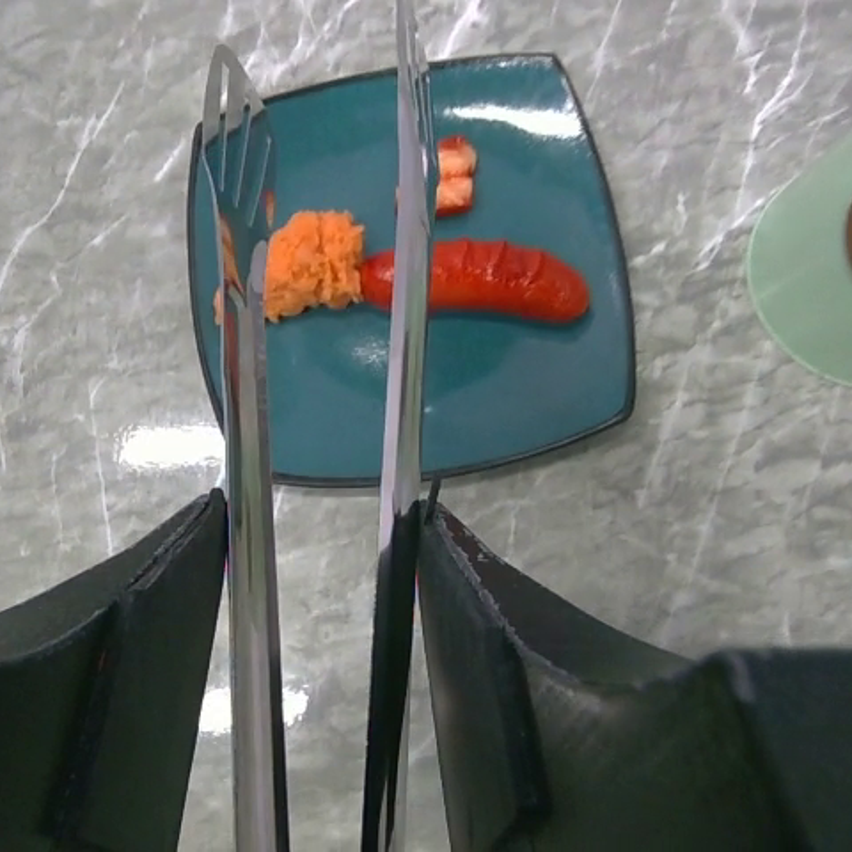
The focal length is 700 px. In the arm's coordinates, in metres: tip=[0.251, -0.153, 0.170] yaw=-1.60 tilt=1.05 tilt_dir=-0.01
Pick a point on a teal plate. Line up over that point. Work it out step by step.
Teal plate: at (515, 391)
Spot straight below the gripper: (355, 530)
Error right in the image: about 0.068 m
Error up in the image: about 0.058 m
Image right, in the arm's axes = (cos(yaw), sin(yaw)) = (cos(-1.60), sin(-1.60)) = (-0.029, -1.000)
Image up, in the arm's axes = (-sin(yaw), cos(yaw)) = (1.000, -0.029)
Move = error right * image right + error up * image up = 0.068 * (-0.029, -1.000) + 0.058 * (1.000, -0.029) = (0.056, -0.070) m
New position = tip + move = (0.251, -0.153) + (0.056, -0.070) = (0.307, -0.223) m
Distance to move = sqrt(0.056^2 + (-0.070)^2) = 0.090 m
Lined up already (within 0.02 m)? 0.090 >= 0.02, so no
